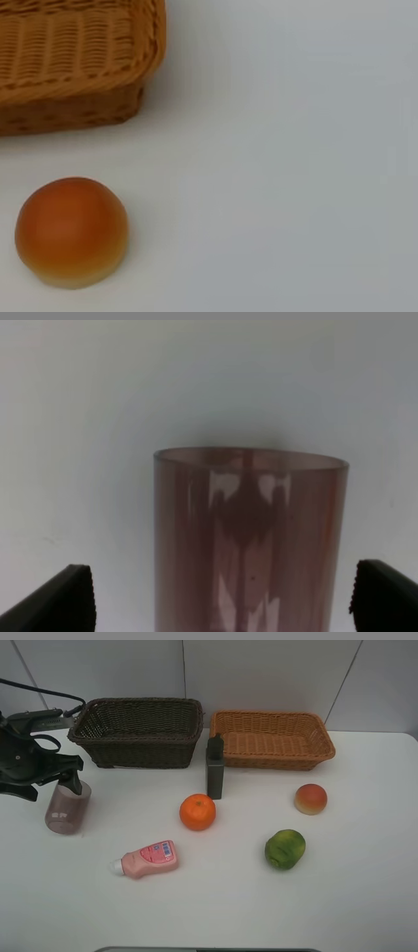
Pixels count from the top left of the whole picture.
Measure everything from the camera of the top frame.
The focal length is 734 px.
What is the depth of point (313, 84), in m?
0.554
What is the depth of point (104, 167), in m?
0.514
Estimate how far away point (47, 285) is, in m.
0.451
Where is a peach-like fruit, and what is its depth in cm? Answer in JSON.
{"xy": [72, 230], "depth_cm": 42.2}
